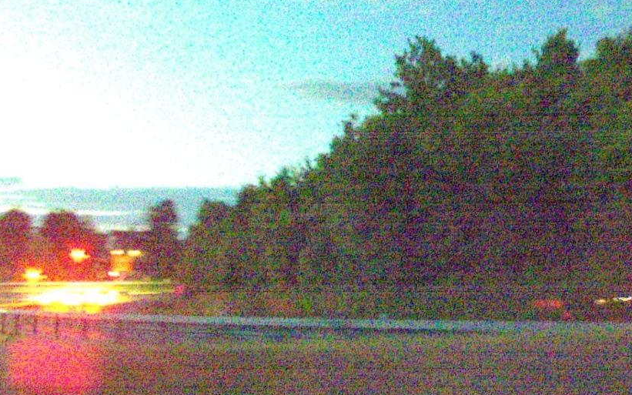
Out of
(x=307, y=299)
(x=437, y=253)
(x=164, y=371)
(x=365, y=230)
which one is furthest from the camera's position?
(x=307, y=299)

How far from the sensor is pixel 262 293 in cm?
5180

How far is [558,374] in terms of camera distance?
5.09 m

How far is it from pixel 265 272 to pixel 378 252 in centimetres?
2081

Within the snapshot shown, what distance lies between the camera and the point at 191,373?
7.62 meters

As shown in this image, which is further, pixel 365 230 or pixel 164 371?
pixel 365 230

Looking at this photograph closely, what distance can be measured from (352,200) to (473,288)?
6891 mm

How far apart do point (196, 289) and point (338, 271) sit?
3929 cm

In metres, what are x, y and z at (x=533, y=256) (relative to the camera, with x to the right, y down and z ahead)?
(8.34, 2.19, 28.86)

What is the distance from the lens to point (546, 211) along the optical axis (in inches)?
1198

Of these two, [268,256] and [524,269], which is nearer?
[524,269]

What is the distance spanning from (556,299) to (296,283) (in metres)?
23.0

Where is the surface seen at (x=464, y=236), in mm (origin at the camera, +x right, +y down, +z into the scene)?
(6114, 1554, 31122)

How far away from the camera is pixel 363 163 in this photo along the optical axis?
117 ft

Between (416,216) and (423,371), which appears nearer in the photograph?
(423,371)

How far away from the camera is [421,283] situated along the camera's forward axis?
32.9 meters

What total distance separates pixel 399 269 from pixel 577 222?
25.7 ft

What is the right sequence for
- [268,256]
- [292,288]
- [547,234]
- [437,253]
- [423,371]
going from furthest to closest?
[268,256], [292,288], [437,253], [547,234], [423,371]

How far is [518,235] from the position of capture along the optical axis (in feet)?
94.8

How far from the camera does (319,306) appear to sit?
39803 millimetres

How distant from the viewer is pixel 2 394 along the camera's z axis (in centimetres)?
915

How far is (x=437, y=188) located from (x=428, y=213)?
1534mm

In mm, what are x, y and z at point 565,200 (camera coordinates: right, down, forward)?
(9805, 113, 29776)
